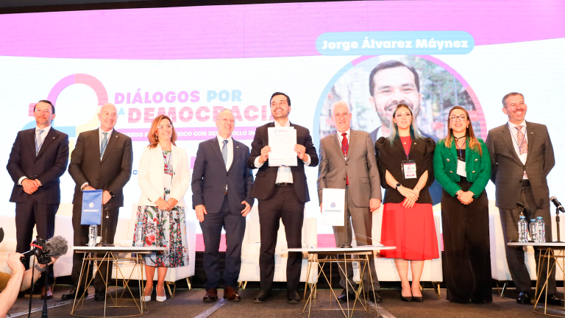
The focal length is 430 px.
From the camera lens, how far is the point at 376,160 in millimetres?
3811

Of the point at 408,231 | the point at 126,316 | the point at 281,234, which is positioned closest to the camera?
the point at 126,316

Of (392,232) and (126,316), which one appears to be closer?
(126,316)

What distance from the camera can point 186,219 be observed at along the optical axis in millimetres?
4355

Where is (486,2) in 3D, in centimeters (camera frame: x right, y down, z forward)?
(237, -181, 500)

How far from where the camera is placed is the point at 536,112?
4770 mm

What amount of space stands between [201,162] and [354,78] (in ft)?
7.22

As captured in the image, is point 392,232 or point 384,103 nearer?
point 392,232

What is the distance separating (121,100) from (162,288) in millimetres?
2526

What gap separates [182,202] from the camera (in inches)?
166

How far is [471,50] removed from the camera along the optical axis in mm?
4949

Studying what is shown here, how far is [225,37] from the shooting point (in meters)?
5.23

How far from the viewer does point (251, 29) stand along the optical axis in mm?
5227

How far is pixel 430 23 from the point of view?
5016 millimetres

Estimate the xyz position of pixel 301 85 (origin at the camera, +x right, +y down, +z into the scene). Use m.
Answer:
(0.22, -0.86, 5.08)

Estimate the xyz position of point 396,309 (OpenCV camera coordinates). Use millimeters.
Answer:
(842, 1107, 3170)

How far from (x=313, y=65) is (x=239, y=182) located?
201cm

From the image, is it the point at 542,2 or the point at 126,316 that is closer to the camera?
the point at 126,316

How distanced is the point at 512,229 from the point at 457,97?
1.80 meters

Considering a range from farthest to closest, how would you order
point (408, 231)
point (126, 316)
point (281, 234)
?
point (281, 234), point (408, 231), point (126, 316)

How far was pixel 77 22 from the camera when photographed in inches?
211

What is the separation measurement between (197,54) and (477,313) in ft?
13.1

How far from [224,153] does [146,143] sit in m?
1.63
